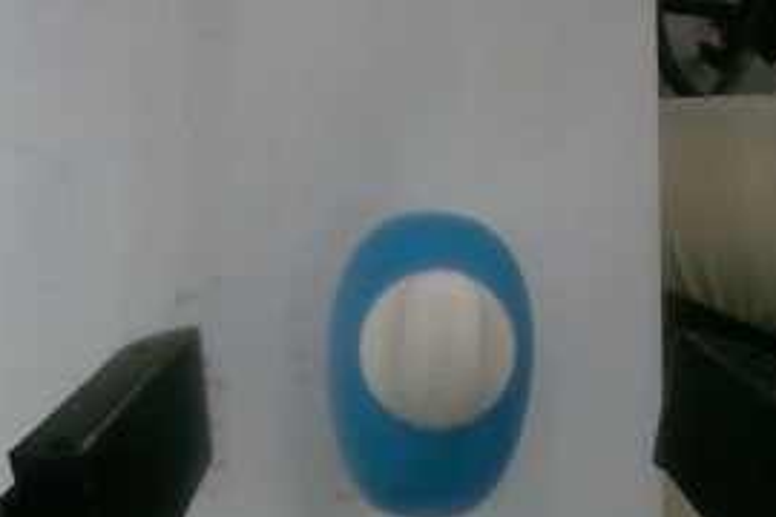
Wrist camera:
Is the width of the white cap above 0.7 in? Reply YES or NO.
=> YES
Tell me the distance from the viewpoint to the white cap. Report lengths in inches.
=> 4.9
